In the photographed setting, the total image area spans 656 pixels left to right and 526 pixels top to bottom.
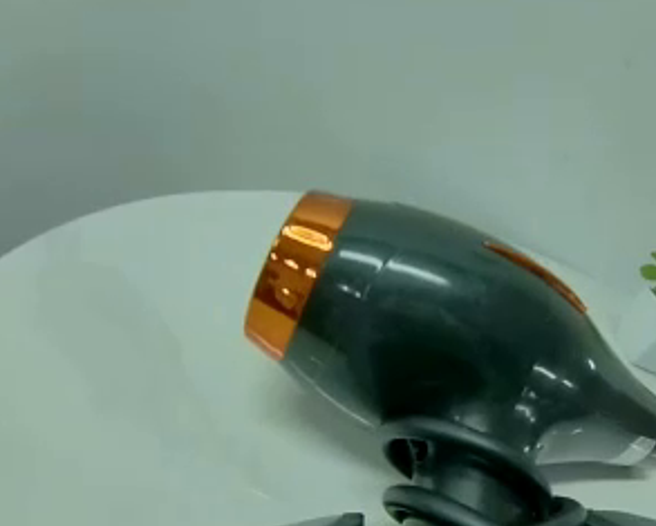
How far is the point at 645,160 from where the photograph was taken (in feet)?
1.02

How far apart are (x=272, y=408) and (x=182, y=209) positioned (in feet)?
0.59

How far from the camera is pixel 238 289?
0.656ft

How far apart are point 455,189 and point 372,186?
100mm

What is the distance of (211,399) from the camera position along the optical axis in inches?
5.35

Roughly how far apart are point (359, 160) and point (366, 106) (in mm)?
61

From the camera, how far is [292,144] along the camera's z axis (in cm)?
42.9

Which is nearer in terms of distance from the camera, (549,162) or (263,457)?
(263,457)

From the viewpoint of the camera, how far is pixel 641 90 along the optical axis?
11.19 inches

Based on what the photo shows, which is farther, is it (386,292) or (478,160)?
(478,160)

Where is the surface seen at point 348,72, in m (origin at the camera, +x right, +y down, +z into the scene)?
(0.009, -0.207, 0.378)

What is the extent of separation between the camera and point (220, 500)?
0.331 feet

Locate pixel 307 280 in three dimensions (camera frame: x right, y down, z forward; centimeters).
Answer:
(-0.6, 0.6, 11.3)

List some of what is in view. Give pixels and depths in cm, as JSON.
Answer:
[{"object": "hair dryer", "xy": [433, 336], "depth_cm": 9.6}]

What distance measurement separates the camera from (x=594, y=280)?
1.279 feet

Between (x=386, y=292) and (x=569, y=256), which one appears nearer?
(x=386, y=292)

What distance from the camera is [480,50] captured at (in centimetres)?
33.0

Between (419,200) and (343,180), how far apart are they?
0.10m
